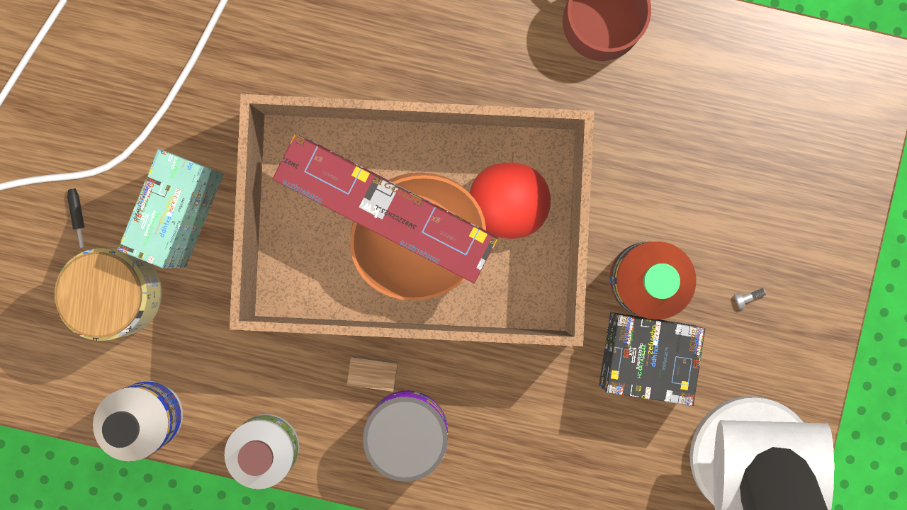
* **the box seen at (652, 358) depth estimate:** 2.1 meters.
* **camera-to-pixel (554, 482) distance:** 2.2 meters.
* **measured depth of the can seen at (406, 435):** 2.1 meters.
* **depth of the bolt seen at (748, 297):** 2.2 meters.
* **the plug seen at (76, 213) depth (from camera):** 2.2 meters.
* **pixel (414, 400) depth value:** 2.1 meters.
